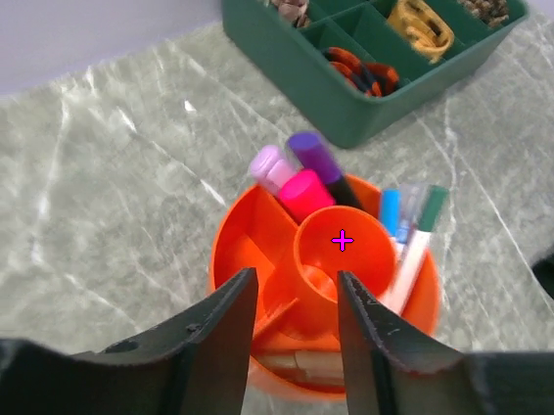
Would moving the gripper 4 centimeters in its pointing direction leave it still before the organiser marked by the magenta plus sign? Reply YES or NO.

YES

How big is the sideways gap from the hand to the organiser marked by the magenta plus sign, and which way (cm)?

2.5 centimeters right

